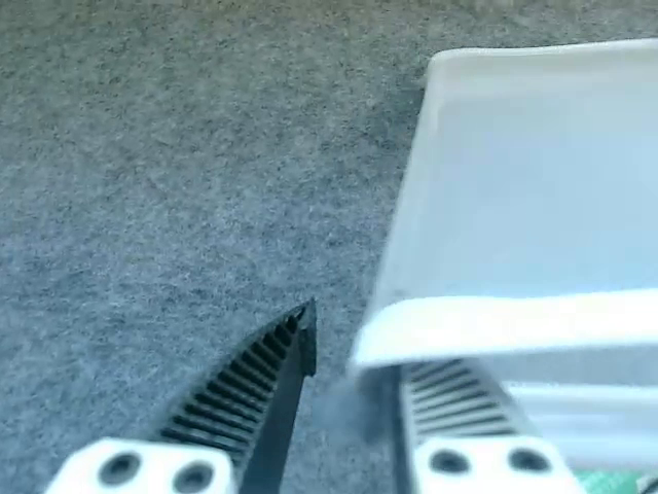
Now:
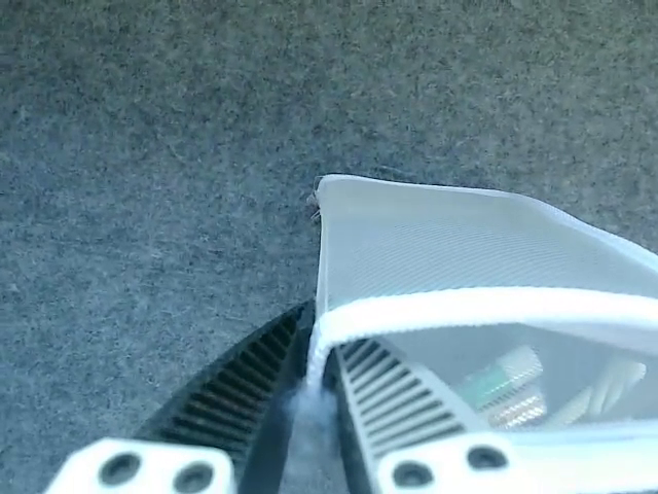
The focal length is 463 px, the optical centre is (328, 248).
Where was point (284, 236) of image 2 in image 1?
[293, 263]
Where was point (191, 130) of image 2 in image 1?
[179, 159]
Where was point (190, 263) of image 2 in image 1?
[163, 310]
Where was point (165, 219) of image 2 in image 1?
[135, 258]
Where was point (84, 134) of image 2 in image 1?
[52, 176]
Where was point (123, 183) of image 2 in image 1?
[89, 222]
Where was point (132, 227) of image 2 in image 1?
[90, 271]
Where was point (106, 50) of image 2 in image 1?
[92, 98]
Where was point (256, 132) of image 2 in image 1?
[255, 154]
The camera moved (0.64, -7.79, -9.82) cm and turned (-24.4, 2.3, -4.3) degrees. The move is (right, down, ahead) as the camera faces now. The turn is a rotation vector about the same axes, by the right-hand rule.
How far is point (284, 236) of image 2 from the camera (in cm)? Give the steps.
Same point in image 1: (293, 263)
Lens distortion: small
Without the rotation = (293, 263) rotated by (24.4, -2.3, 4.3) degrees = (277, 52)
Parallax in y = 52 − 236 = -184 px
Pixels from centre = 52 − 248 = -196 px
Depth = (focal length × move down − pixels from centre × move ahead) ÷ parallax = (463 × (-7.79) − (-196) × (-9.82)) ÷ (-184) = (-3606.77 − 1924.72) ÷ (-184) = -5531.49 ÷ (-184) = 30.1 cm
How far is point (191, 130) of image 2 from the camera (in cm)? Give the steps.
Same point in image 1: (179, 159)
Lens distortion: small
Without the rotation = (179, 159) rotated by (24.4, -2.3, 4.3) degrees = (141, -99)
Parallax in y = -99 − 130 = -229 px
Pixels from centre = -99 − 248 = -347 px
Depth = (focal length × move down − pixels from centre × move ahead) ÷ parallax = (463 × (-7.79) − (-347) × (-9.82)) ÷ (-229) = (-3606.77 − 3407.54) ÷ (-229) = -7014.31 ÷ (-229) = 30.6 cm
